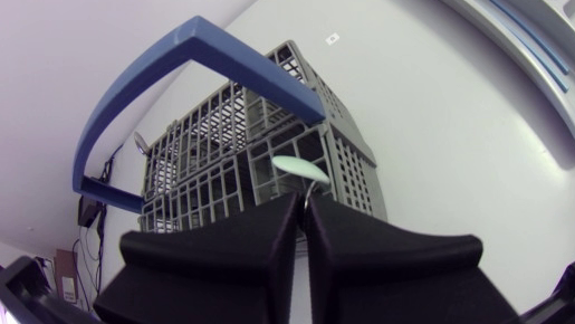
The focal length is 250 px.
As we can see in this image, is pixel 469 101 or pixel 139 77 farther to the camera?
pixel 469 101

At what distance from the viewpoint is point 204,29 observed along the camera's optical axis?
89 mm

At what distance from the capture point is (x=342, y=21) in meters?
0.31

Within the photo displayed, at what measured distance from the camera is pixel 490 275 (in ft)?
0.48

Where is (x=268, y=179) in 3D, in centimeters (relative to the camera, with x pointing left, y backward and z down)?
(1.2, -16.1, 1.1)

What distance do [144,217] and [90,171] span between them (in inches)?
31.53

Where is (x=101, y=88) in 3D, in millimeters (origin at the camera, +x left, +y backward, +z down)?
(501, -519, -174)

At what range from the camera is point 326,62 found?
309 mm

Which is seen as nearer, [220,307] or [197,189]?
[220,307]

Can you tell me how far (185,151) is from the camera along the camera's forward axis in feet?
0.71

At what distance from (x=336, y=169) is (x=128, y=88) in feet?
0.37

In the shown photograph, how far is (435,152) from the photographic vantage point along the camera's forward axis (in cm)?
20.5

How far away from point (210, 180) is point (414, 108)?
0.20 meters

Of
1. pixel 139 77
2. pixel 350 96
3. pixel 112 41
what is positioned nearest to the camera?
pixel 139 77

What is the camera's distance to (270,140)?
0.523 feet

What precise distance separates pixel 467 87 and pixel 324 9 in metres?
0.25

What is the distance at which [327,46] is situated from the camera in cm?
31.6

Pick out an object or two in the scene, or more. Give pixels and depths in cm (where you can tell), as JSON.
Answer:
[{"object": "blue handle", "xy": [195, 50], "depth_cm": 9.1}, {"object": "spoon", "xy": [299, 168]}]
